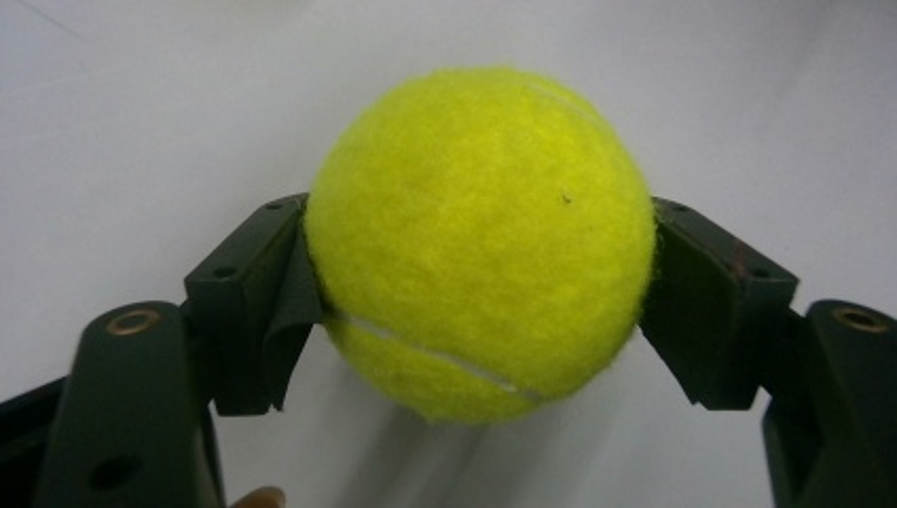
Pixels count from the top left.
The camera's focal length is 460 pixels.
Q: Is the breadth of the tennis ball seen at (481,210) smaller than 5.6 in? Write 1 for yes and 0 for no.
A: 1
